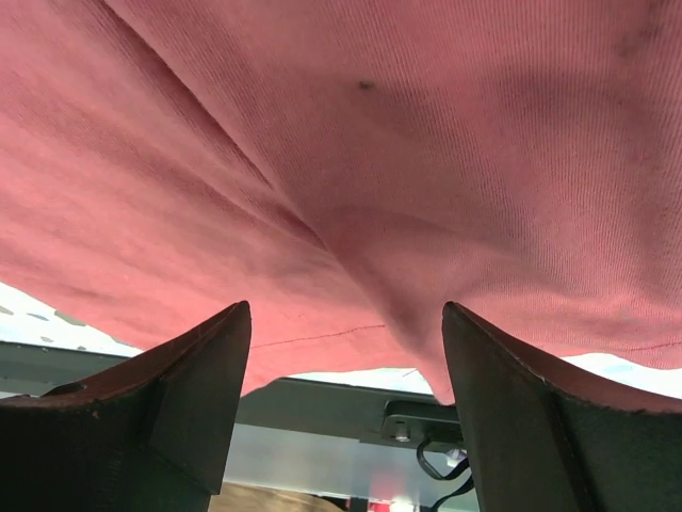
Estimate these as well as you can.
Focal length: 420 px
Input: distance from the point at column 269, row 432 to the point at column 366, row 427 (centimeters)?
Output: Roughly 9.9 centimeters.
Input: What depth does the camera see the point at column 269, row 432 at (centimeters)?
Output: I'd say 36.8 centimeters.
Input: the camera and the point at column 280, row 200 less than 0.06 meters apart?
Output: No.
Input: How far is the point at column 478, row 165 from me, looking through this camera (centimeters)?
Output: It's about 10.9 centimeters away.
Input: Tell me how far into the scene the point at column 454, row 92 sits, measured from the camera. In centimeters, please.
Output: Estimated at 9.5 centimeters.
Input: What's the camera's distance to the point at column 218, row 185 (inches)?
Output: Maybe 5.2 inches.
